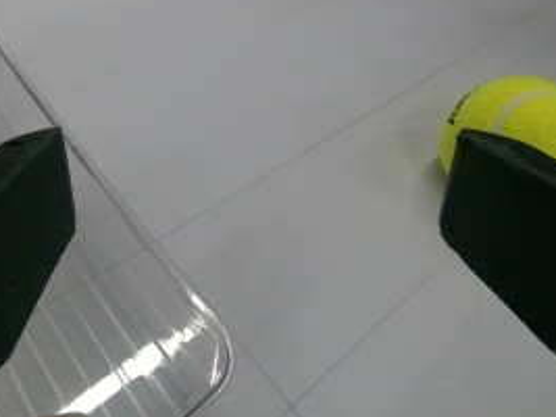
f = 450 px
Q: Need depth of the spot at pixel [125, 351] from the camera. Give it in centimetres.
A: Roughly 17.5 cm from the viewpoint.
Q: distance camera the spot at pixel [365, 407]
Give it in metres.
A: Its depth is about 0.185 m.
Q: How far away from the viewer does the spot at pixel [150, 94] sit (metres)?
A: Roughly 0.261 m from the viewpoint.
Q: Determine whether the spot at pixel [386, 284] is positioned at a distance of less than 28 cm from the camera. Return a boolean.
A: True
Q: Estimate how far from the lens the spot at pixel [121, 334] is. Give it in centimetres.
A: The spot at pixel [121, 334] sits about 17.9 cm away.
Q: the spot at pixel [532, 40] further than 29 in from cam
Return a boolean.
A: False
